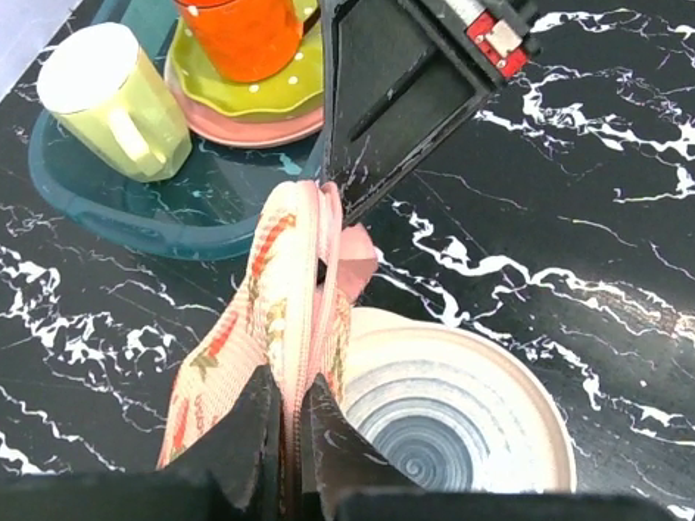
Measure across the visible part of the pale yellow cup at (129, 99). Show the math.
Real size: about 7.7 cm
Opposite edges: (75, 135), (161, 80)
Size in pixels = sqrt((161 - 75)^2 + (135 - 80)^2) = 102 px
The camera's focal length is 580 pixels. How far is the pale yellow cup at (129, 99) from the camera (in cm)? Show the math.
Depth = focal length * real size / size in pixels = 580 * 7.7 / 102 = 43.8 cm
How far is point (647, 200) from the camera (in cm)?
39.6
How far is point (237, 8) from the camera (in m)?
0.415
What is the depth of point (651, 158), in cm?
40.5
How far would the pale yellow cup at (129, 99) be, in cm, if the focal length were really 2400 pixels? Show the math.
Depth = focal length * real size / size in pixels = 2400 * 7.7 / 102 = 181.2 cm
